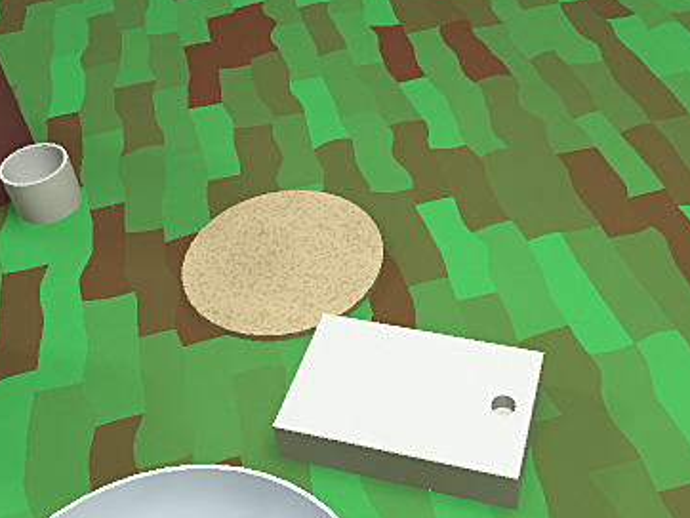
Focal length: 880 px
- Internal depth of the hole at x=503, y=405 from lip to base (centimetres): 0.7
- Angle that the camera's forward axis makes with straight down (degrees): 45
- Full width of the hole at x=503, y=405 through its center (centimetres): 0.9
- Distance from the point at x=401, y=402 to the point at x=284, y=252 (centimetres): 10.9
